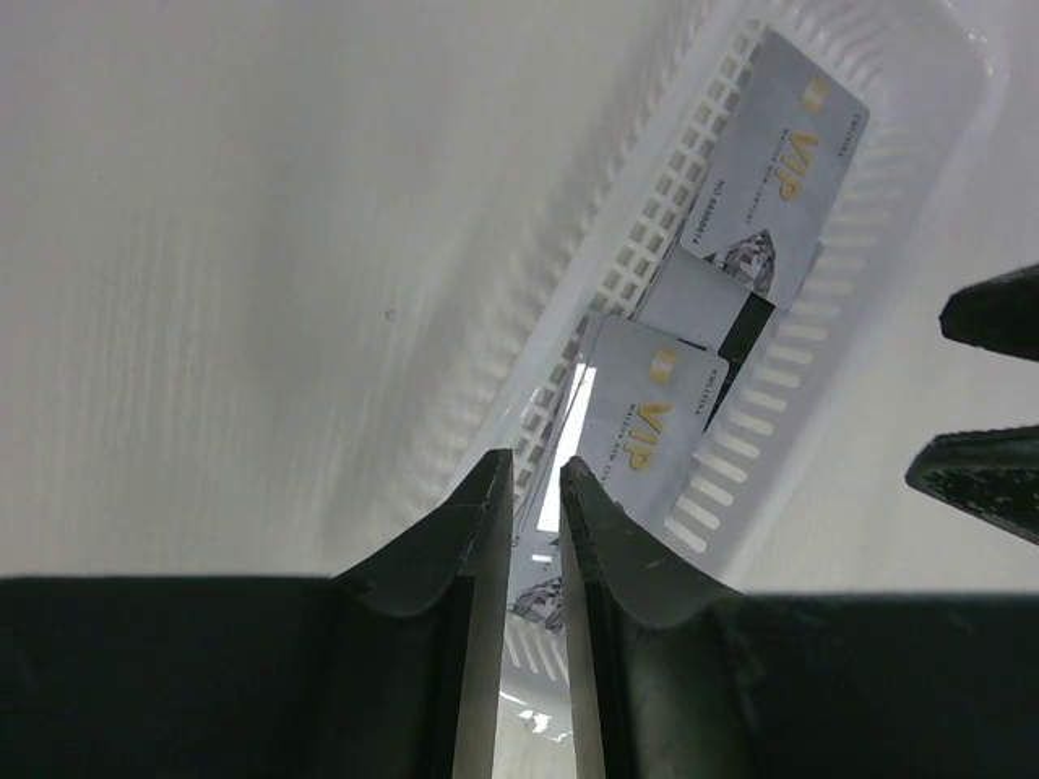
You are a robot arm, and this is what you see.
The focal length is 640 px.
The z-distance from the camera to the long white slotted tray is 10 inches.
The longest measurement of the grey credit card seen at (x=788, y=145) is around 3 inches.
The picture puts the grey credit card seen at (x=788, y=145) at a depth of 9 inches.
